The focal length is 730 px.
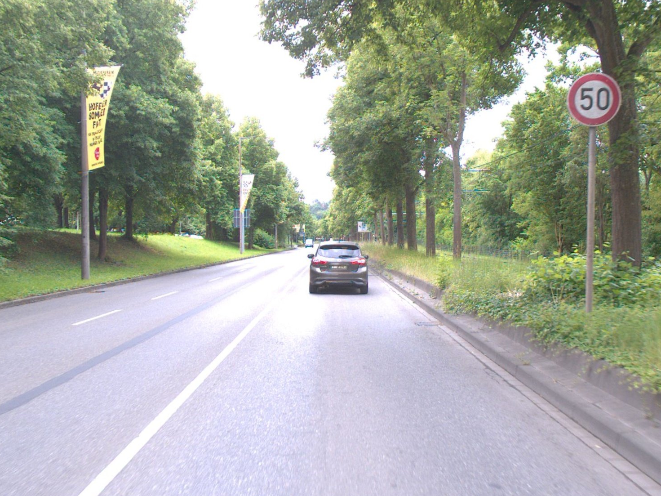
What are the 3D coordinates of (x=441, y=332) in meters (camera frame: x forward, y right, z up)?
(12.37, 1.90, -1.37)

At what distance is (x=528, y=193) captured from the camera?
67586 mm

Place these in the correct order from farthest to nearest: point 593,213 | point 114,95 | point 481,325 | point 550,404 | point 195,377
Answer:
1. point 593,213
2. point 114,95
3. point 481,325
4. point 195,377
5. point 550,404

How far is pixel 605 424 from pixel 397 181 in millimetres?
40614

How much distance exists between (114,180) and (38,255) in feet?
14.7

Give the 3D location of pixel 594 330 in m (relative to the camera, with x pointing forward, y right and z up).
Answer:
(7.68, 2.82, -0.84)

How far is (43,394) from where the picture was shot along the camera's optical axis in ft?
23.5

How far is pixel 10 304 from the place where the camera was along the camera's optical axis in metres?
18.1

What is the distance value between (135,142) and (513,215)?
54.8m

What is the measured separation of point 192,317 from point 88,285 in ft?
36.5

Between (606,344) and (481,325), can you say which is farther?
(481,325)

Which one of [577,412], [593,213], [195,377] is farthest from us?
[593,213]

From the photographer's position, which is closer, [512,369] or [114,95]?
[512,369]

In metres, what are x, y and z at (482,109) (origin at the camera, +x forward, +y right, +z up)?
(17.05, 3.61, 3.11)

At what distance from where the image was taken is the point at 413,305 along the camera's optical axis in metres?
17.6

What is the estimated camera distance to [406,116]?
32723 mm

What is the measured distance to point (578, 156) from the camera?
5125 cm

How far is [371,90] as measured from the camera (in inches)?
1387

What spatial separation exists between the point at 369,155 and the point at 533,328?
2926cm

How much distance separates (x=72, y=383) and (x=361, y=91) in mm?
28979

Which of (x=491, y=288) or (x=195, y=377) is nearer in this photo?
(x=195, y=377)

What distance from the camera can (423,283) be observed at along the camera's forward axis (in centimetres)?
2123

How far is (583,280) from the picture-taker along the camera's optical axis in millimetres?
11674
